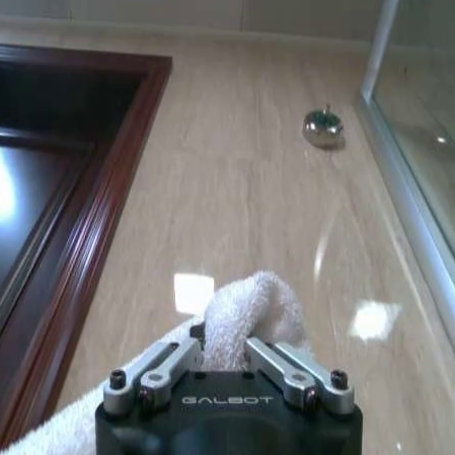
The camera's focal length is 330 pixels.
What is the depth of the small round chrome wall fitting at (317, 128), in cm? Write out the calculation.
Real size ≈ 8.8 cm
Edge pixels: (302, 130), (343, 125)
Size in the image = sqrt((343 - 302)^2 + (130 - 125)^2) = 41 px
Depth = focal length * real size / size in the image = 330 * 8.8 / 41 = 70.8 cm
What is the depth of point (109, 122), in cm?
94.3
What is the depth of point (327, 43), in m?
1.056
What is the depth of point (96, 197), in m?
0.578
